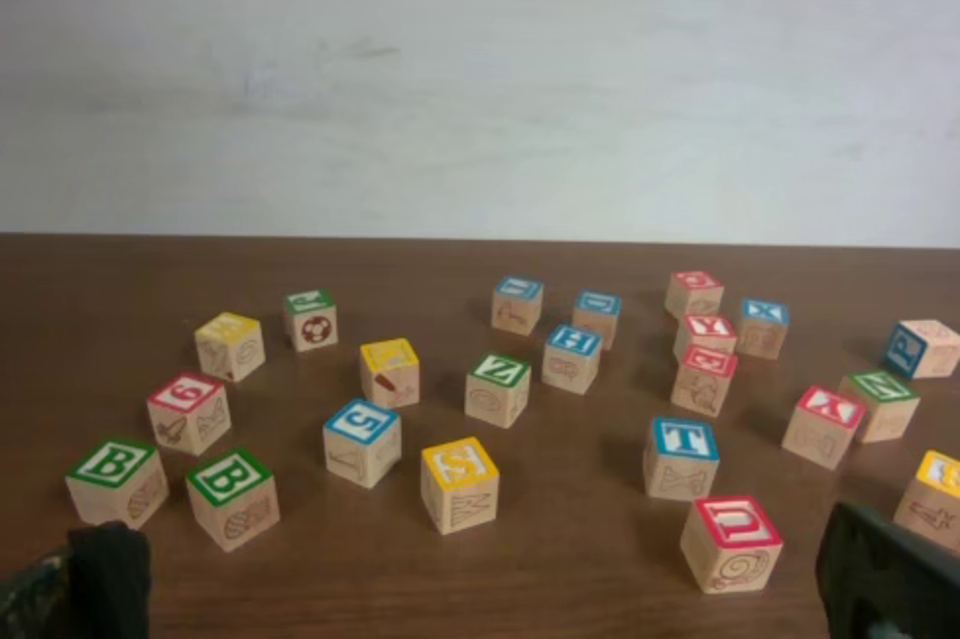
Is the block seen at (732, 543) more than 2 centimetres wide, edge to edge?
Yes.

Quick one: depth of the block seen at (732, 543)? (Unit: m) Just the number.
0.275

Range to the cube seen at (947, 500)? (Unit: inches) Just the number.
12.1

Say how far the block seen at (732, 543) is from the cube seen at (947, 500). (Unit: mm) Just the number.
123

